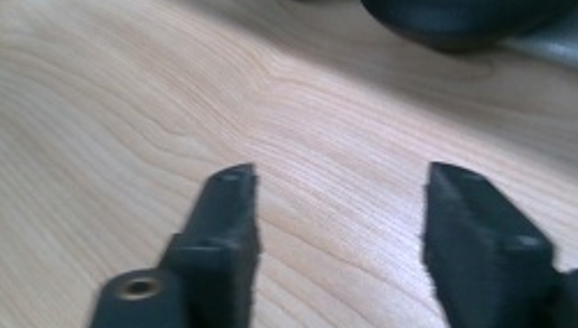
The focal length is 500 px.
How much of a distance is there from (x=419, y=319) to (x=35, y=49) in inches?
12.07

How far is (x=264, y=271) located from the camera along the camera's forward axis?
0.191 metres

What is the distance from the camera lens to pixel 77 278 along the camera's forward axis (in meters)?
0.223

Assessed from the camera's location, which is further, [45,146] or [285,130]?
[45,146]

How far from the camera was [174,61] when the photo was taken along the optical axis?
28.1 cm

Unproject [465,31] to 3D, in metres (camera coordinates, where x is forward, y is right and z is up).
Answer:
(0.183, 0.065, 0.049)

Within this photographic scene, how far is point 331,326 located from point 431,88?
0.105 metres

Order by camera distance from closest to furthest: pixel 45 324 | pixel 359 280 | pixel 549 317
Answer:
pixel 549 317 → pixel 359 280 → pixel 45 324

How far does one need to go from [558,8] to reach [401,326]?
0.128 meters

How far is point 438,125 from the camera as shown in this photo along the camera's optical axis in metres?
0.198

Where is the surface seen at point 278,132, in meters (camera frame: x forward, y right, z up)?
(0.226, -0.004, 0.014)

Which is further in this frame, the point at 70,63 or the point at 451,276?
the point at 70,63

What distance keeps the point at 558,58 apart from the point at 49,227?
23.7cm

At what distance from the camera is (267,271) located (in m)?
0.191

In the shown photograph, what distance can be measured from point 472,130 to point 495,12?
4.3 centimetres

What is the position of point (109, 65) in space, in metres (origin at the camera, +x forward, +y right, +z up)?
(0.301, -0.105, 0.058)

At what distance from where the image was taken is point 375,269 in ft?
0.575

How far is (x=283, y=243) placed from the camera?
0.195 metres

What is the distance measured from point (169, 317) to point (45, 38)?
33.4 cm

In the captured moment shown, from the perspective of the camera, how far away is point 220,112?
0.246 m

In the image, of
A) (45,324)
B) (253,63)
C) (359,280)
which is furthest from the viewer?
(253,63)

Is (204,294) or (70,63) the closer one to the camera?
(204,294)

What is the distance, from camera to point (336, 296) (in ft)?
0.576
